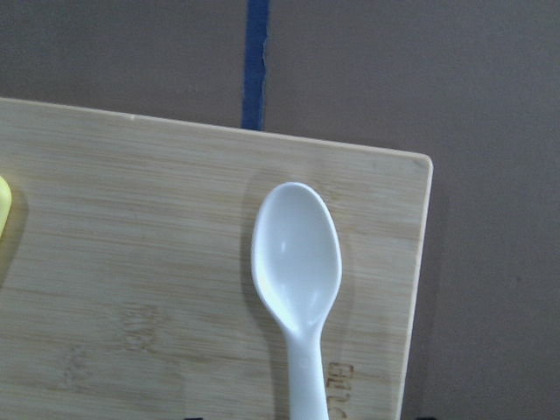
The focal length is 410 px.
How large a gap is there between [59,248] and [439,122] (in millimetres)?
163

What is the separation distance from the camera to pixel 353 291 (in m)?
0.16

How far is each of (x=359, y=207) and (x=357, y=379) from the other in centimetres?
6.7

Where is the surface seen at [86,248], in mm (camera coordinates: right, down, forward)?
(-75, 14, 158)

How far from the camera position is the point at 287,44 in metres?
0.17

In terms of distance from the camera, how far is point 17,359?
0.515ft

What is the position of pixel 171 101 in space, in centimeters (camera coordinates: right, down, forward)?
(-4.6, -4.7, 17.2)

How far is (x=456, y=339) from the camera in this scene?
0.17m

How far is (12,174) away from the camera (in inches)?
6.18

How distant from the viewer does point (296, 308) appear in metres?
0.15

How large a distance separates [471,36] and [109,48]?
15.3cm

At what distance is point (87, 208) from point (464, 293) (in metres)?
0.16

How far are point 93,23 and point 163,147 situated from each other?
65 millimetres

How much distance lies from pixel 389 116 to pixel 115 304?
5.32 inches

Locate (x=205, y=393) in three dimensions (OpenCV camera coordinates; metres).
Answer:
(-0.029, 0.070, 0.158)

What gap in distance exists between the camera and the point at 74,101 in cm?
17.1

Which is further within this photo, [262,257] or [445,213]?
[445,213]

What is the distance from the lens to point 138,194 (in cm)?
15.8

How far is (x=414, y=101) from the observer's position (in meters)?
0.17
